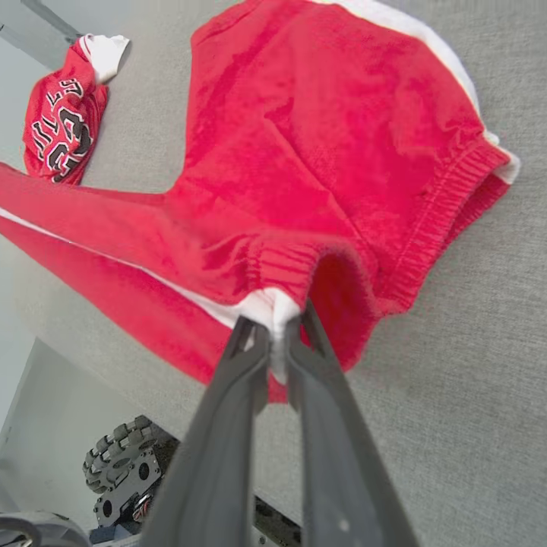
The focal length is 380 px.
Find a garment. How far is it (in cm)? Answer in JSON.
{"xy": [69, 93], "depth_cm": 45.6}
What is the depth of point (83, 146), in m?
0.455
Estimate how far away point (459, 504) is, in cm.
16.6
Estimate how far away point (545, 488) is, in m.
0.149
